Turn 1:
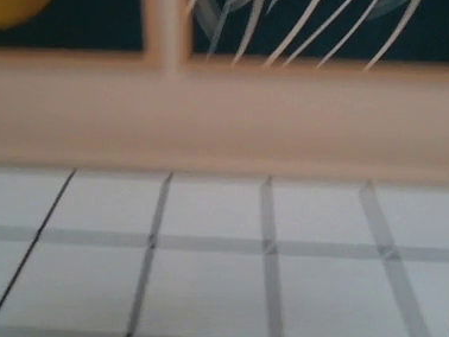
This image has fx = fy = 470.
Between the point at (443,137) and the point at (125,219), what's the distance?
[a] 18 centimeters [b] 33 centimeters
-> b
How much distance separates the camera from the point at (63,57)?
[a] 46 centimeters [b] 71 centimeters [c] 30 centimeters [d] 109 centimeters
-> a
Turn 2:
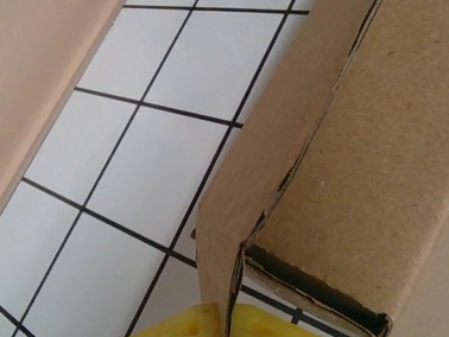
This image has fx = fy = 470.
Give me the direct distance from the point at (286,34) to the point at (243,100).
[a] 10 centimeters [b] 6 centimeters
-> b
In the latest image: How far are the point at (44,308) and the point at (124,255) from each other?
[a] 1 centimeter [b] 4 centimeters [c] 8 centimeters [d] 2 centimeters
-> c
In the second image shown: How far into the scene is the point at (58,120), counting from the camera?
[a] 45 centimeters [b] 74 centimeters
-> a
